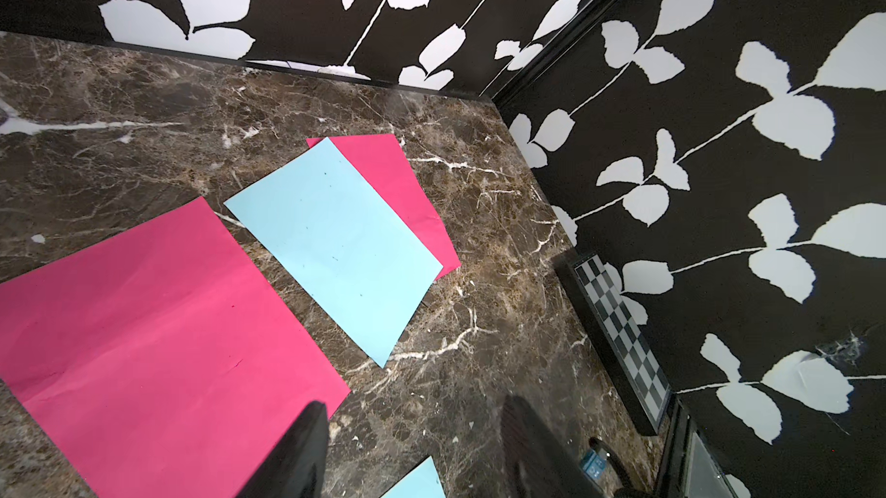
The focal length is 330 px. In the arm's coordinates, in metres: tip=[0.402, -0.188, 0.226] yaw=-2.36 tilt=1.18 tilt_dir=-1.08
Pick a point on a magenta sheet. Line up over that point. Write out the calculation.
Magenta sheet: at (145, 342)
Going straight down, the gripper lands at: (247, 451)
Error right in the picture ~ -0.084 m
Error up in the picture ~ 0.056 m
Picture right, in the arm's axes = (cos(yaw), sin(yaw)) = (cos(-2.36), sin(-2.36)) = (-0.710, -0.704)
Picture up, in the arm's axes = (-sin(yaw), cos(yaw)) = (0.704, -0.710)
Move = error right * picture right + error up * picture up = -0.084 * (-0.710, -0.704) + 0.056 * (0.704, -0.710) = (0.099, 0.019) m
Goal = tip + move = (0.402, -0.188) + (0.099, 0.019) = (0.501, -0.169) m
Distance to move = sqrt(0.099**2 + 0.019**2) = 0.101 m
Lined up before the move (within 0.02 m)? 0.101 >= 0.02, so no
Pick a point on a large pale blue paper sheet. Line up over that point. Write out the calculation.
Large pale blue paper sheet: at (314, 211)
Going straight down, the gripper lands at: (247, 451)
Error right in the picture ~ 0.011 m
Error up in the picture ~ 0.204 m
Picture right, in the arm's axes = (cos(yaw), sin(yaw)) = (cos(-2.36), sin(-2.36)) = (-0.710, -0.704)
Picture up, in the arm's axes = (-sin(yaw), cos(yaw)) = (0.704, -0.710)
Move = error right * picture right + error up * picture up = 0.011 * (-0.710, -0.704) + 0.204 * (0.704, -0.710) = (0.136, -0.153) m
Goal = tip + move = (0.402, -0.188) + (0.136, -0.153) = (0.538, -0.341) m
Distance to move = sqrt(0.136**2 + (-0.153)**2) = 0.205 m
Lined up before the move (within 0.02 m)? 0.205 >= 0.02, so no
